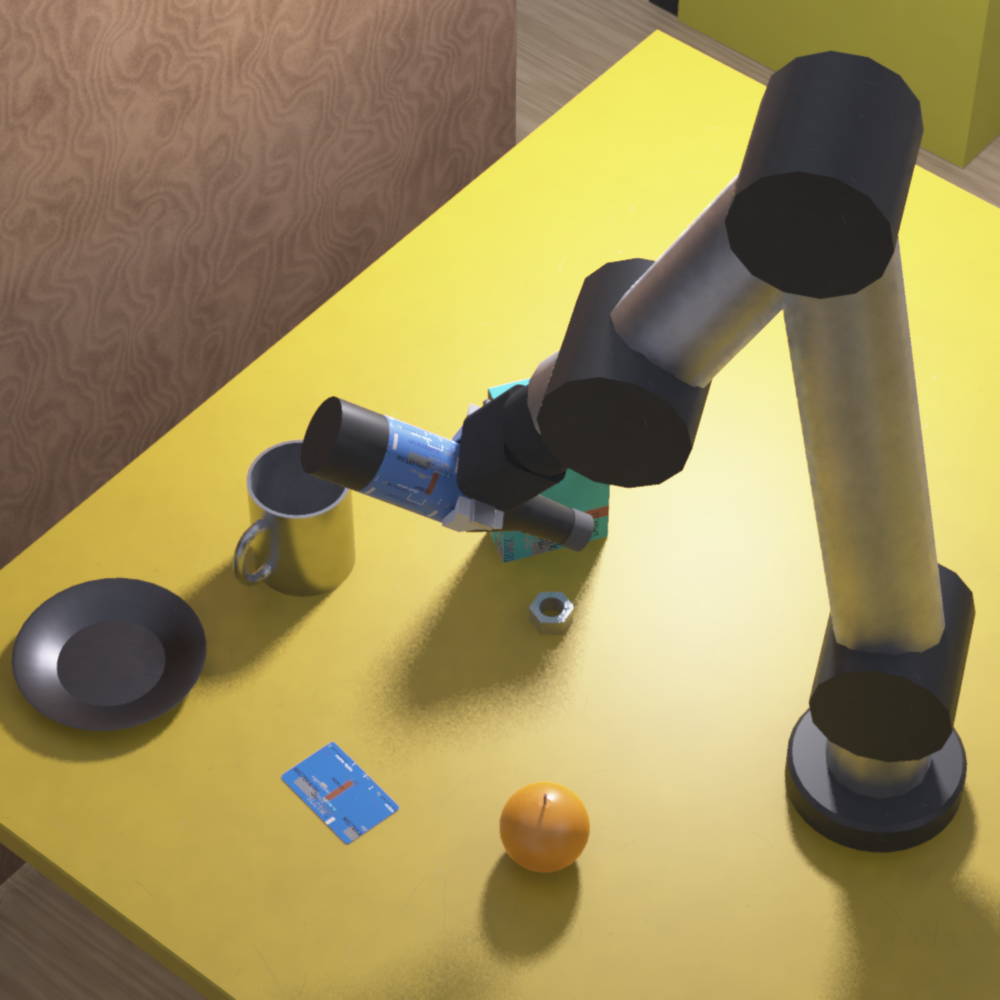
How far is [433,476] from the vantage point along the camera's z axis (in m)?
2.194

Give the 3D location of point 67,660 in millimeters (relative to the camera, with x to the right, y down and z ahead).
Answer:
(-354, 131, 2451)

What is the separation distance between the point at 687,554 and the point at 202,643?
1.365ft

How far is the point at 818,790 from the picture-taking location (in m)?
2.328

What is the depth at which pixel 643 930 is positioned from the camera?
228.5 centimetres

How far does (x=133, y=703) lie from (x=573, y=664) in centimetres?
35.9

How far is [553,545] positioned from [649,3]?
1759mm

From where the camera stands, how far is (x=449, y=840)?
2339mm

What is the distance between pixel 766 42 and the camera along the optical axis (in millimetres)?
4002

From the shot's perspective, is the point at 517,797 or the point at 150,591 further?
the point at 150,591

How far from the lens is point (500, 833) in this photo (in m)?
2.301

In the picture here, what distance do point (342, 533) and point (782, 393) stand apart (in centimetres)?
44.0

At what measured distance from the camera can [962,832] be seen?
234.4 centimetres

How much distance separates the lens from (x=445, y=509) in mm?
2210

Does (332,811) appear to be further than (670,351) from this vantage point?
Yes

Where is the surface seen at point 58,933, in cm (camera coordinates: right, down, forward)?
(-46.2, 45.4, 313.5)

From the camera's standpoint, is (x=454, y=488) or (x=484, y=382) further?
(x=484, y=382)
